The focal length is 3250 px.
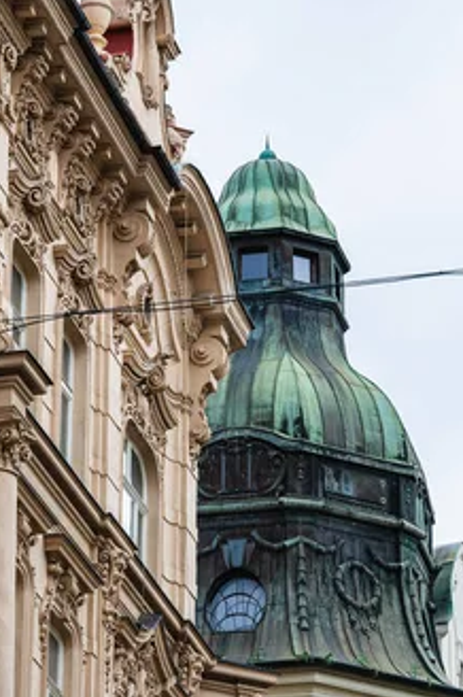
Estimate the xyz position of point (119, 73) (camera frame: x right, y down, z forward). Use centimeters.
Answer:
(-132, -326, 3860)

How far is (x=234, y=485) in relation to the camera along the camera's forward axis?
52.1 m

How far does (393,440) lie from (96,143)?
17339mm

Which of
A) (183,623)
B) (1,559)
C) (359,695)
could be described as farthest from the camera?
(359,695)

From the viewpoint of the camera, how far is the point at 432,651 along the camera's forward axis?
51811 mm

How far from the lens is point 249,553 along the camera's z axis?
51.4 meters

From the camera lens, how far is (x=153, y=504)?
38976 millimetres

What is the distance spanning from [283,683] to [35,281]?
51.4ft

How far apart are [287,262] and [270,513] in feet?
16.4

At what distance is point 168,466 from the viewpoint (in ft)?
130

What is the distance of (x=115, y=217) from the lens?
123 ft

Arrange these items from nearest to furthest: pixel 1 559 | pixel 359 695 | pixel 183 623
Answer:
pixel 1 559, pixel 183 623, pixel 359 695

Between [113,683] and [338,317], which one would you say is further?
[338,317]

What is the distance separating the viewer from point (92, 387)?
3624cm

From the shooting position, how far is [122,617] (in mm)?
36192

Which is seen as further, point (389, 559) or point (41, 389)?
point (389, 559)

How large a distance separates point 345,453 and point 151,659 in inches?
587

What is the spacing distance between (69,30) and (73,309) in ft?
10.1

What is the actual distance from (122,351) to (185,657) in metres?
3.96

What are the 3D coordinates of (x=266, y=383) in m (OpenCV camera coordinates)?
(0.57, 0.57, 52.87)

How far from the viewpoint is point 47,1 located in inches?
1353

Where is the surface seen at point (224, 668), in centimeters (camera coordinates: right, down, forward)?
(-9, 401, 4077)

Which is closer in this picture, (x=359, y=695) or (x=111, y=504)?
(x=111, y=504)
